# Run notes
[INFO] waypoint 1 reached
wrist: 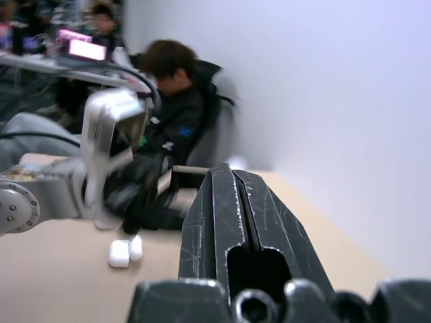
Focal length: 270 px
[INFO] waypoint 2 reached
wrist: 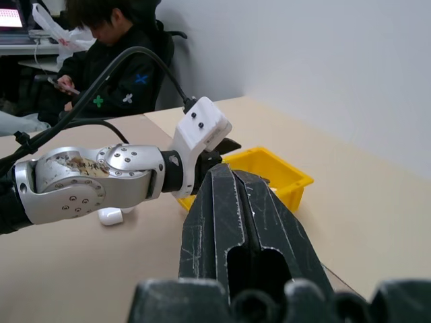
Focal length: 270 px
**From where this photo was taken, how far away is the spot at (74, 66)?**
Estimated at 1297mm.

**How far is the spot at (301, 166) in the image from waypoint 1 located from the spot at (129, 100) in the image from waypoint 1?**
Approximately 728mm.

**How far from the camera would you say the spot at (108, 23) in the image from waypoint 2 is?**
Looks like 1049mm.

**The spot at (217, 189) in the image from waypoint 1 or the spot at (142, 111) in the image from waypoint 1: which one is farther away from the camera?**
The spot at (142, 111) in the image from waypoint 1 is farther.

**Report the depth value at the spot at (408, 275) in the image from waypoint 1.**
Roughly 565mm.

